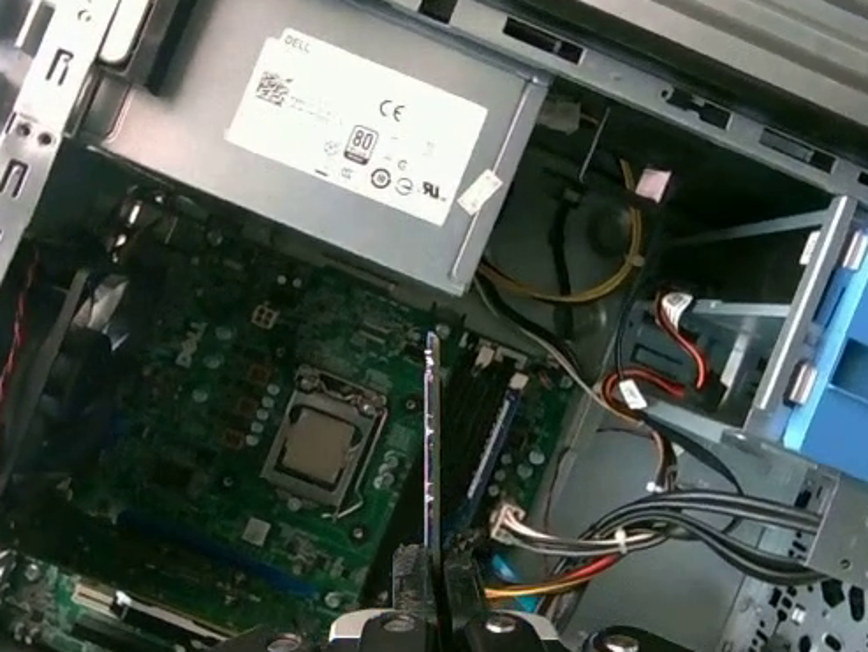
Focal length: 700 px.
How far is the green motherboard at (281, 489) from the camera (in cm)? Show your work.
True size: about 18.3 cm
Endpoints: (223, 631), (367, 282)
Size in the image = sqrt((367 - 223)^2 + (631 - 282)^2) = 378 px
Distance = focal length * true size / size in the image = 700 * 18.3 / 378 = 33.9 cm
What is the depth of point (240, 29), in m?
0.231
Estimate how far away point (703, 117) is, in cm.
22.7
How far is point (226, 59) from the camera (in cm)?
23.1
